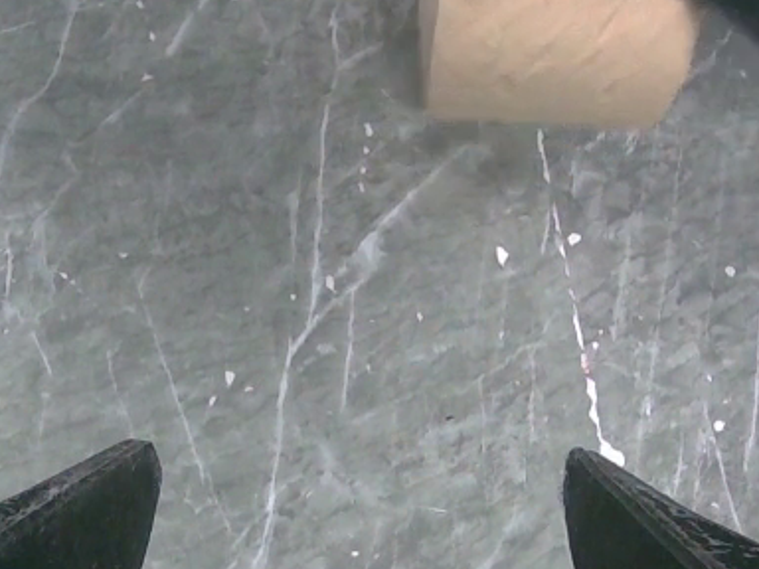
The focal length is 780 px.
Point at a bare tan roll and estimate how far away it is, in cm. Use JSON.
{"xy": [552, 24], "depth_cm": 30.5}
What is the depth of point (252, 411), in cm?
35.8
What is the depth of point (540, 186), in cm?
42.5
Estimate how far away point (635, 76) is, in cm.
32.1
